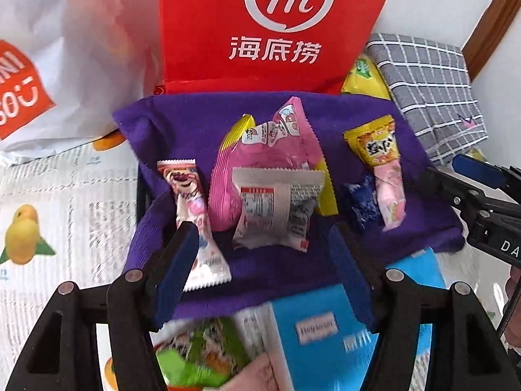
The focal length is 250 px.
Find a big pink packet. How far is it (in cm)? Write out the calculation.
Location: (285, 141)
Endpoints: (213, 170), (322, 154)
Span in the image = √((322 - 213)² + (170 - 154)²) = 110 px
Physical span ≈ 9.2 cm
Distance = focal length × physical span / span in the image = 250 × 9.2 / 110 = 20.9 cm
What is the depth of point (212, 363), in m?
0.117
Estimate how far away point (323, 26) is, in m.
0.219
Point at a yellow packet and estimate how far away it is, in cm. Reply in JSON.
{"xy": [372, 141], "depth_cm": 26.3}
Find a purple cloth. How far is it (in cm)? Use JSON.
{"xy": [163, 127], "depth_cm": 23.6}
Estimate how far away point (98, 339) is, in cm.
13.0
